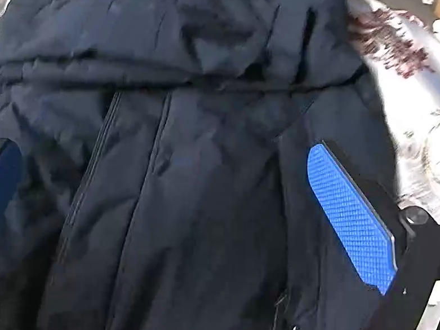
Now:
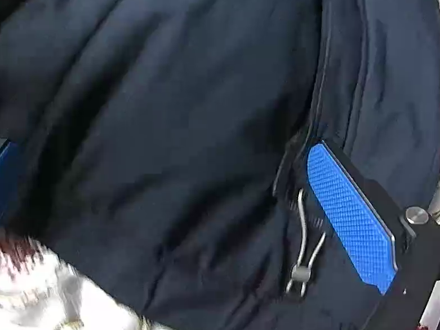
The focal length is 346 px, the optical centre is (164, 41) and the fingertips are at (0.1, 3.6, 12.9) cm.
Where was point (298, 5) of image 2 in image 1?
[263, 195]
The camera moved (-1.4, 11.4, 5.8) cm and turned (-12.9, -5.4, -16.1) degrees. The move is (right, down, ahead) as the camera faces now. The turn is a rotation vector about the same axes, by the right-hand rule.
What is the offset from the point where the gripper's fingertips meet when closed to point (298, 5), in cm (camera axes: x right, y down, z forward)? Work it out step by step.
Match in image 1: (263, 195)
Lens distortion: too large to triangulate
Depth ≈ 20.5 cm
Right of the camera ≈ 8.4 cm
Down from the camera ≈ -2.3 cm
Offset = (right, down, depth) - fingertips = (8.4, -2.3, 20.5) - (0.1, 3.6, 12.9) = (8.3, -5.9, 7.6) cm
Between the fingers? no
